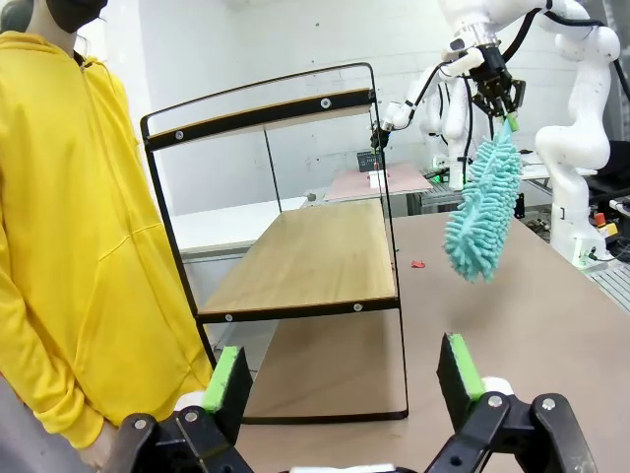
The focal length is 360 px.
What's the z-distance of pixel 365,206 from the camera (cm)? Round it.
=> Approximately 63 centimeters.
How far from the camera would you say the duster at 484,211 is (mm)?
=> Approximately 482 millimeters.
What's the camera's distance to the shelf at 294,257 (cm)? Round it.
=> Approximately 45 centimeters.
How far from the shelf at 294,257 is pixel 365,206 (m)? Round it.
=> Approximately 0.23 meters.
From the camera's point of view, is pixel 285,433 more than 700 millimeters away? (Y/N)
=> N.
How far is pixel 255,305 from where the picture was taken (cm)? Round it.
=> Approximately 34 centimeters.
